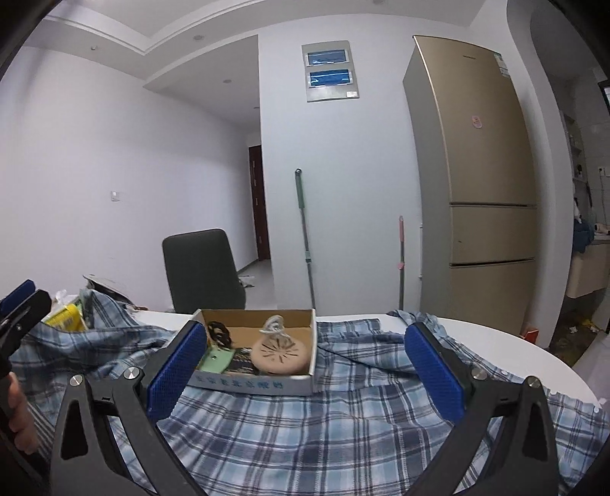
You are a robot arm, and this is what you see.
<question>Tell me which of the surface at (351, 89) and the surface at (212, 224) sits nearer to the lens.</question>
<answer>the surface at (351, 89)</answer>
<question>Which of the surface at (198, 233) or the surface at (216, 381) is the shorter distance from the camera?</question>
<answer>the surface at (216, 381)</answer>
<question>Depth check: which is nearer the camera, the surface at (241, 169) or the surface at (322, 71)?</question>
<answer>the surface at (322, 71)</answer>
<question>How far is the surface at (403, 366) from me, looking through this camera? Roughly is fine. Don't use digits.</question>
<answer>eleven inches</answer>
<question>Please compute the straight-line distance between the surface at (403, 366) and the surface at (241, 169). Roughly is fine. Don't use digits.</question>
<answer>one hundred fifty-nine inches</answer>
